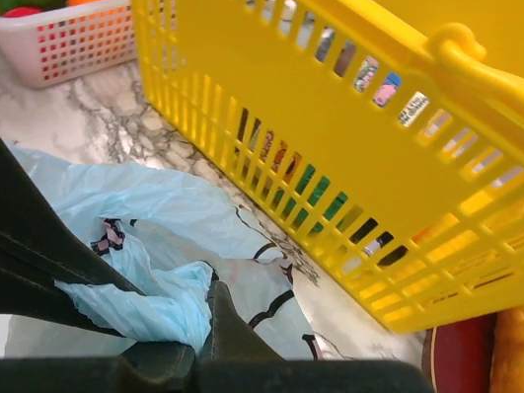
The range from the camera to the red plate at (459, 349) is 36.3 cm.
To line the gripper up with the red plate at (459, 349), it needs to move 23.1 cm to the right.
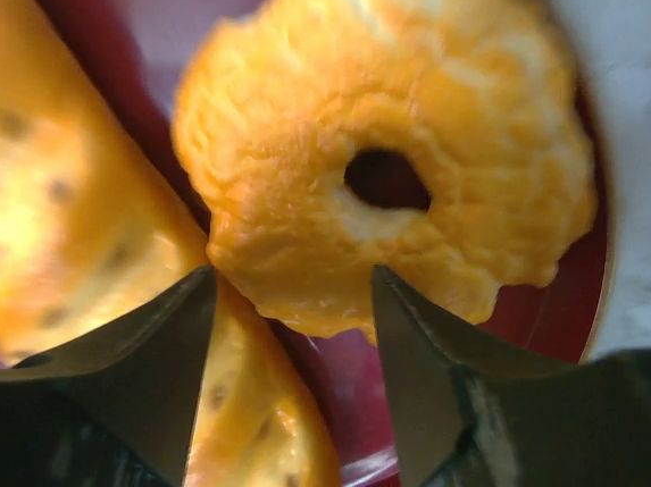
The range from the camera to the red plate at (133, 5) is 16.6 cm.
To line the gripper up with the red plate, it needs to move 6.0 cm to the left.
